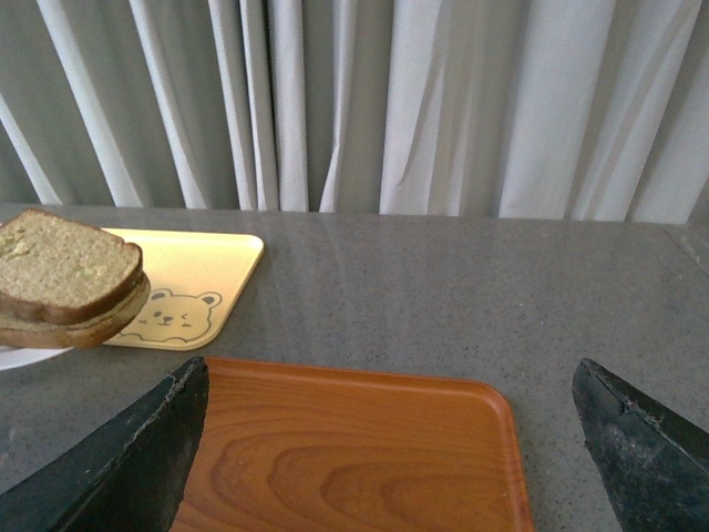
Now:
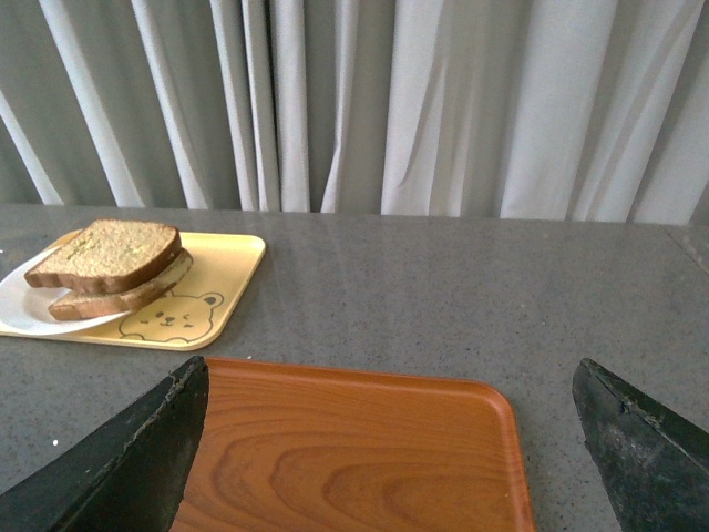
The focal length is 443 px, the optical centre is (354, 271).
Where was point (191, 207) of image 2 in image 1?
[189, 207]
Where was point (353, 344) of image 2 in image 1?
[352, 343]
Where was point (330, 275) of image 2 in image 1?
[329, 275]
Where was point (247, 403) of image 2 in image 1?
[245, 403]
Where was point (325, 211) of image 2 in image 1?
[323, 210]
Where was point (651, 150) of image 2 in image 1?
[650, 149]
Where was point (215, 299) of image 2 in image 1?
[213, 299]
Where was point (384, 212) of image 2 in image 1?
[383, 211]
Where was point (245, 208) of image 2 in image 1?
[243, 208]
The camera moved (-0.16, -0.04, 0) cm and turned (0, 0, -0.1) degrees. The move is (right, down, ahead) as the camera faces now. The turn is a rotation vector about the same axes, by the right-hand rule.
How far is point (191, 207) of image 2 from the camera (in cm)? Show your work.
Match in image 1: (189, 207)
Lens distortion: small
With the camera's turn undone = (189, 207) rotated by (0, 0, 0.1) degrees = (189, 207)
Parallax in x = 189 - 191 = -2 px, too small to triangulate
Depth ~ 73.8 cm
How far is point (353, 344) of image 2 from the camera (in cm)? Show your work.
Match in image 1: (352, 343)
Lens distortion: small
With the camera's turn undone = (352, 343) rotated by (0, 0, 0.1) degrees = (352, 343)
Parallax in x = 352 - 353 = -1 px, too small to triangulate
Depth ~ 45.9 cm
